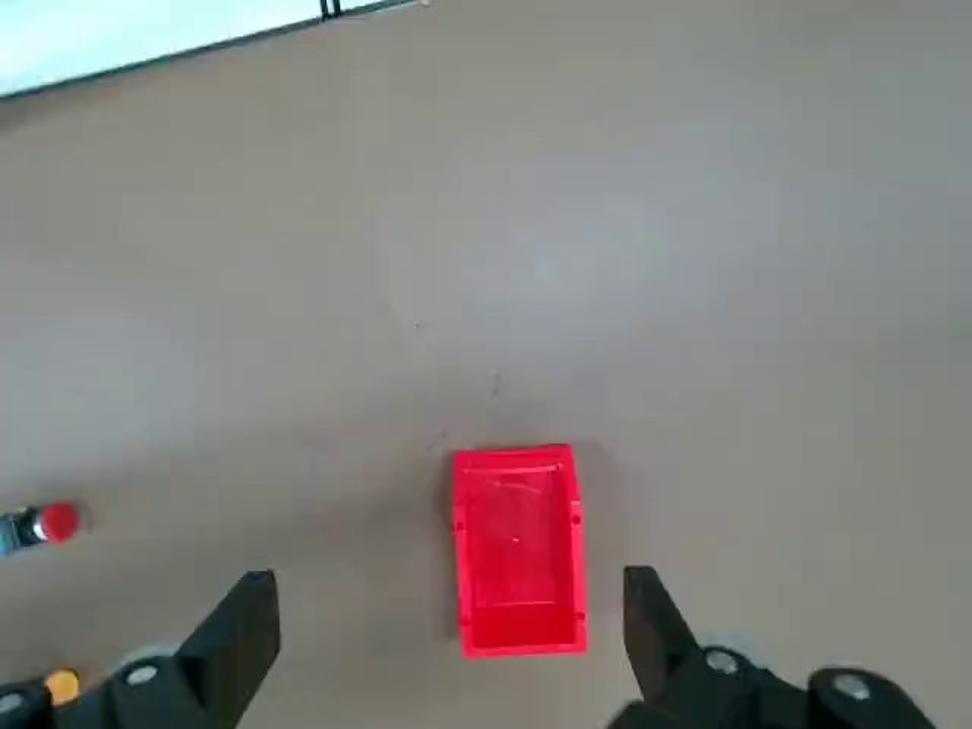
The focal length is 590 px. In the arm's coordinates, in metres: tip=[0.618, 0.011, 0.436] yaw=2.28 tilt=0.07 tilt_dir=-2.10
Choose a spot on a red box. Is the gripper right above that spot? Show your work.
Red box: at (520, 549)
Where the gripper would land: (490, 401)
Offset right in the image ≈ 0.027 m
Offset up in the image ≈ -0.143 m
Image right, in the arm's axes = (cos(yaw), sin(yaw)) = (cos(2.28), sin(2.28)) = (-0.651, 0.759)
Image up, in the arm's axes = (-sin(yaw), cos(yaw)) = (-0.759, -0.651)
Move = offset right × image right + offset up × image up = 0.027 × (-0.651, 0.759) + (-0.143) × (-0.759, -0.651) = (0.091, 0.114) m
New position = tip + move = (0.618, 0.011) + (0.091, 0.114) = (0.709, 0.125) m
Length of the move = √(0.091² + 0.114²) = 0.146 m
Lined up (within 0.02 m)? 0.146 ≥ 0.02, so no
